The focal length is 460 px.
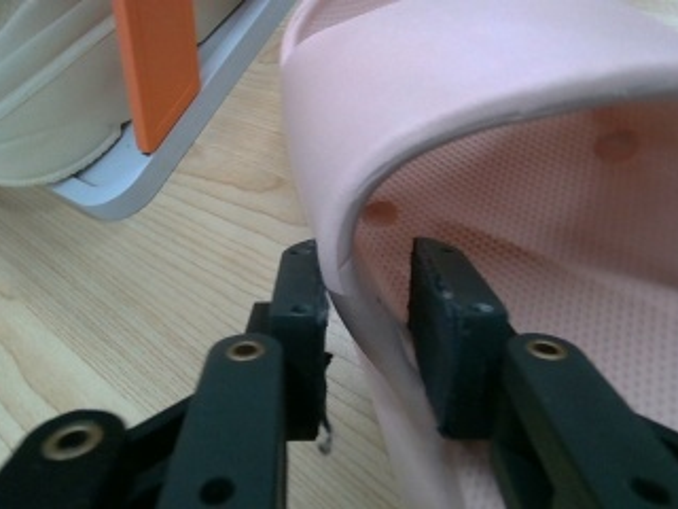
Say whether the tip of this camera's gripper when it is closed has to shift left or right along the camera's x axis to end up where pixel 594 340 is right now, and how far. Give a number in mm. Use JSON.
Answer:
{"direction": "right", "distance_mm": 50}

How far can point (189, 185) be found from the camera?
19.2 cm

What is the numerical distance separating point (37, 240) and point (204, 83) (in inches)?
4.11

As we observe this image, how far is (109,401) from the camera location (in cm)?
15.9

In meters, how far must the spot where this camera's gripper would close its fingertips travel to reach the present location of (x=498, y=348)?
0.044

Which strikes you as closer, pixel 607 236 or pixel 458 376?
pixel 458 376

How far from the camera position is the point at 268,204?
175 mm

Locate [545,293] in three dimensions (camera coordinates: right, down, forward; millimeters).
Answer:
(51, 10, 115)

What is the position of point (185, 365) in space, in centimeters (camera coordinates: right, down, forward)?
(-5.2, 3.8, 15.6)

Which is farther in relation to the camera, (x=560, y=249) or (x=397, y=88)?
(x=560, y=249)

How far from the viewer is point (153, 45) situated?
0.170 m

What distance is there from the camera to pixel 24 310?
0.190 m

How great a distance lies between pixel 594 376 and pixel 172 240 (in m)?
0.157

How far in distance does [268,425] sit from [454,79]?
2.06 inches

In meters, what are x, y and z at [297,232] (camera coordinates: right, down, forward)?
(-0.015, -0.008, 0.166)

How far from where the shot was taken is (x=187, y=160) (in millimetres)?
199

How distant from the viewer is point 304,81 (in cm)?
9.4

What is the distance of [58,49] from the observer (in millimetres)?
168

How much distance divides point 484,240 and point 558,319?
0.031 meters

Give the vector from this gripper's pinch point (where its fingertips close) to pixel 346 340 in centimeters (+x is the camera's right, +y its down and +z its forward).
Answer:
(-0.5, 1.9, 2.6)

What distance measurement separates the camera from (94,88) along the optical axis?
0.181m

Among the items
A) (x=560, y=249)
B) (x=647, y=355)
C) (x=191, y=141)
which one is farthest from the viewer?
(x=191, y=141)

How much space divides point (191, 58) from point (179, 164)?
0.144 feet

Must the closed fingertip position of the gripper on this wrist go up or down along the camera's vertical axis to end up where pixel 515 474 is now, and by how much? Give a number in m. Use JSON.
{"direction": "down", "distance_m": 0.027}

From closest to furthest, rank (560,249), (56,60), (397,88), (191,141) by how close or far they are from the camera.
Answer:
(397,88)
(560,249)
(56,60)
(191,141)

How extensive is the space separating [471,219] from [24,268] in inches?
7.51

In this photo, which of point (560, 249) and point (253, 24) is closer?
point (560, 249)
